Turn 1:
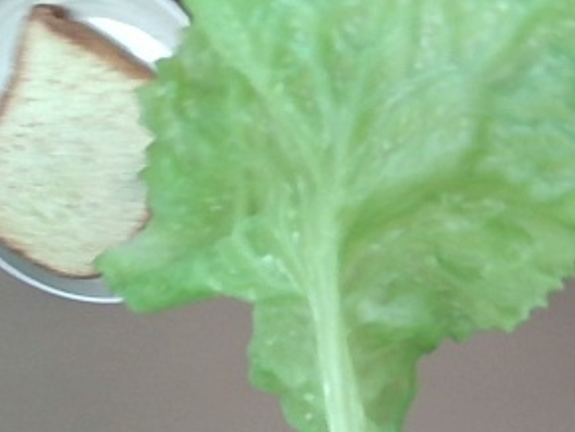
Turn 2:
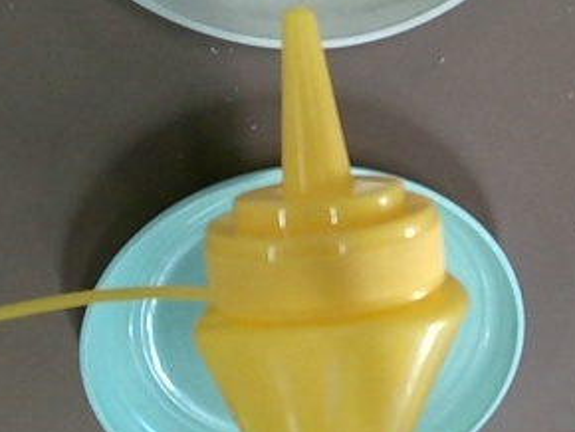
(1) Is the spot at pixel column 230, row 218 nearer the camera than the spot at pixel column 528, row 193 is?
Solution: Yes.
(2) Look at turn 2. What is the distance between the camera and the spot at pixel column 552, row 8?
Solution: 0.297 meters.
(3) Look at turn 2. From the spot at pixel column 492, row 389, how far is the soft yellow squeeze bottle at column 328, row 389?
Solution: 0.277 meters.
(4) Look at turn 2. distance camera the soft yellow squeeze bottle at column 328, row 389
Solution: 0.114 meters.
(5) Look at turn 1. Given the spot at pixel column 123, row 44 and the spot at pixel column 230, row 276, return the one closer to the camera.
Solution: The spot at pixel column 230, row 276.
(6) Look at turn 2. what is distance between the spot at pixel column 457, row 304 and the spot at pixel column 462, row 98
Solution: 0.209 meters.
